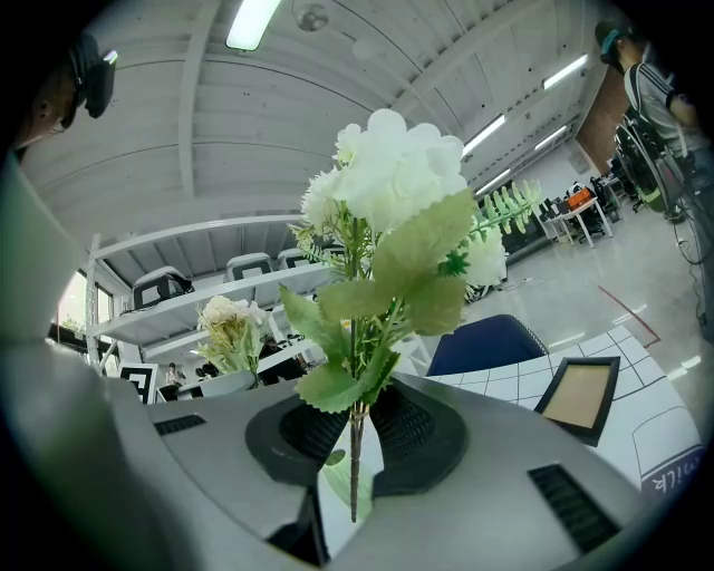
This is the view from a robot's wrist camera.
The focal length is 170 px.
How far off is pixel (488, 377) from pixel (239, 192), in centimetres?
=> Approximately 241.6 centimetres.
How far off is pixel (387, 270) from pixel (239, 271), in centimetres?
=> Approximately 112.8 centimetres.
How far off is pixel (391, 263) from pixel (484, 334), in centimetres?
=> Approximately 58.7 centimetres.
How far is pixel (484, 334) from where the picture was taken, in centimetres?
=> I'd say 46.8 centimetres.
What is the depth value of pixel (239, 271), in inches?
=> Roughly 35.6 inches.
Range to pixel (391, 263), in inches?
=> It's 2.8 inches away.
